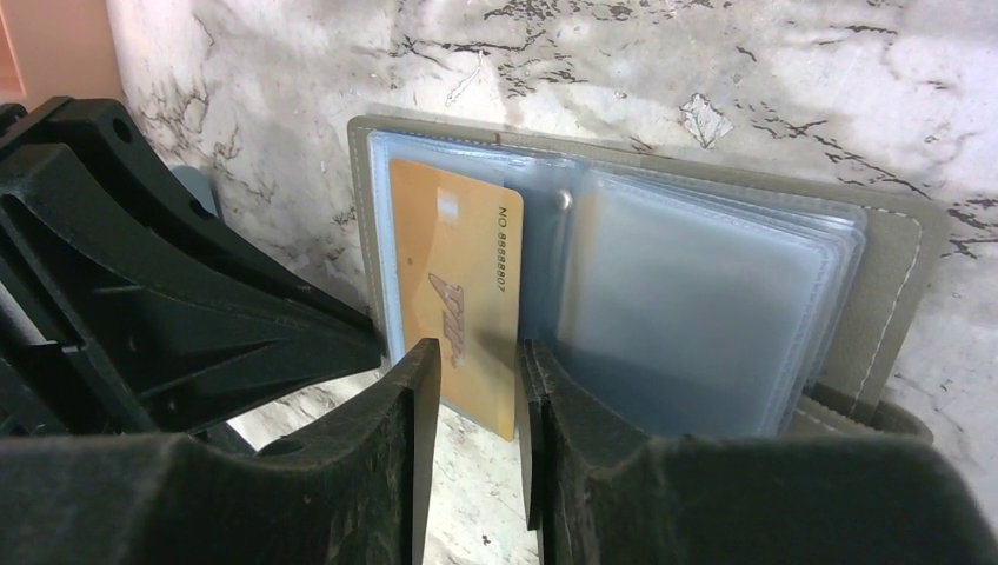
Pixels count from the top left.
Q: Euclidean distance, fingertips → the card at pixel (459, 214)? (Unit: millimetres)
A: 39
